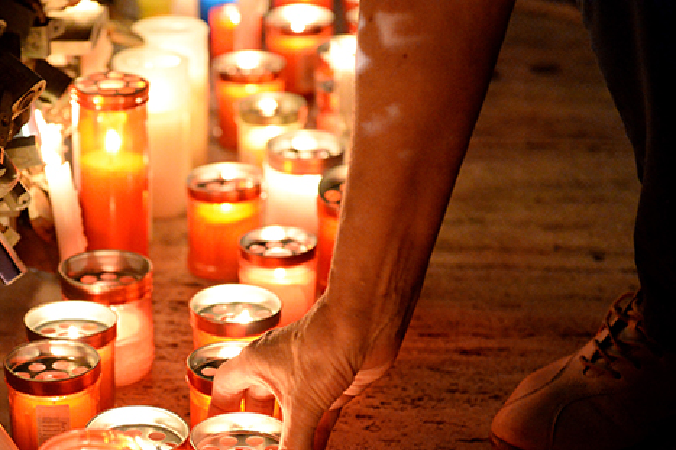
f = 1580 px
Input: Please, the length of the glass jar lip located at (106, 277)?
Output: about 6.5 cm
Input: The lit candle located at (112, 159) less wide than 3 cm?
Output: no
Input: The white glass candle jar located at (164, 122): how long?
Output: about 14.3 cm
Input: What is the Euclidean distance between the metal ring on candle jar located at (146, 429) and the glass jar lip located at (106, 277)?
Output: about 18.3 cm
Input: Calculate the distance from the lit candle located at (112, 159) to the white glass candle jar located at (164, 122).
Output: about 12.9 cm
